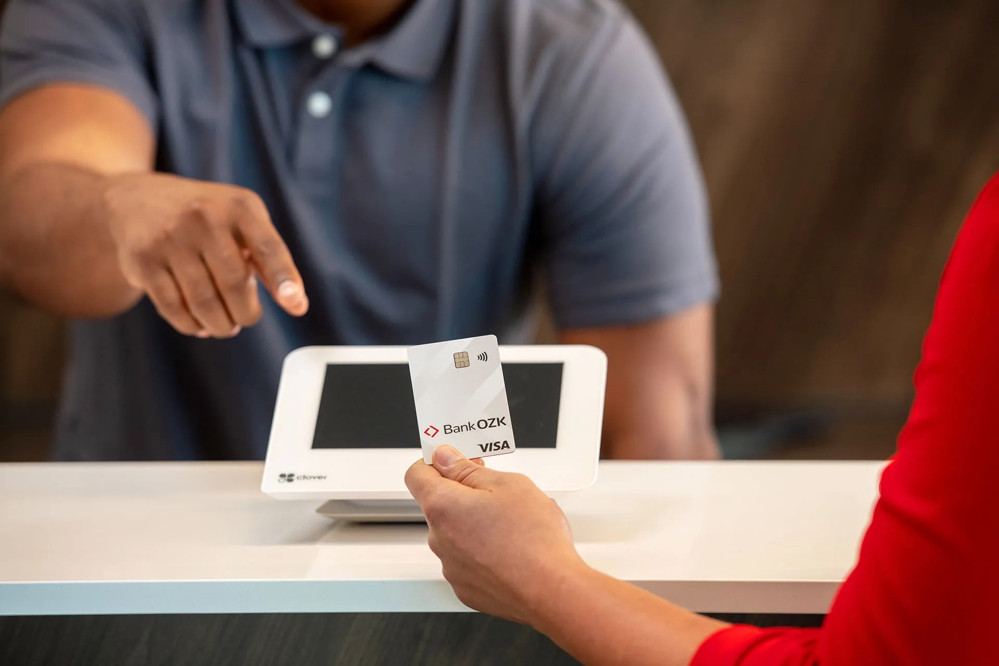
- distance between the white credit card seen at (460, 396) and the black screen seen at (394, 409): 4.1 in
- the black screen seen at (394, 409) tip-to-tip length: 6.2 in
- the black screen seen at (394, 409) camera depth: 37.9 in
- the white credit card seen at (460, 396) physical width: 2.2 in
